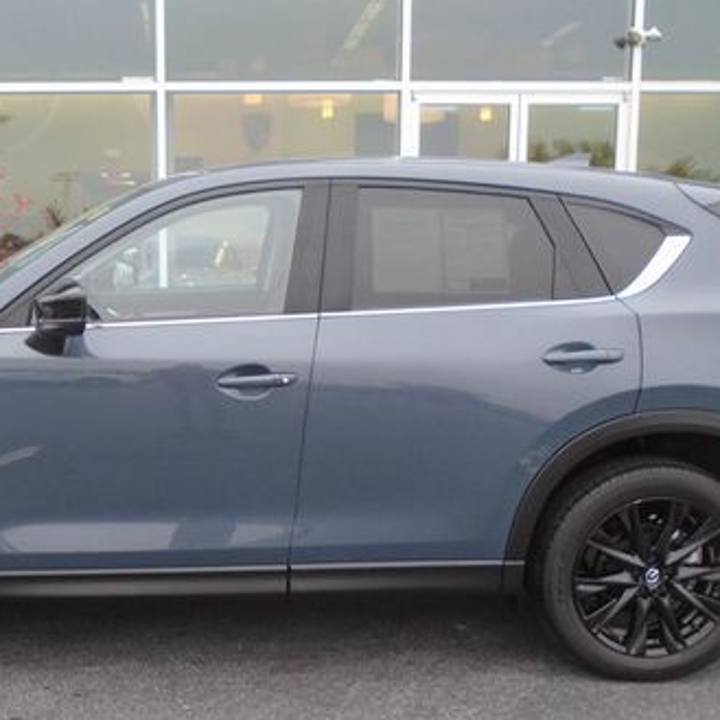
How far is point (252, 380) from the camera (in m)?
3.160
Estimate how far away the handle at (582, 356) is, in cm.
318.2
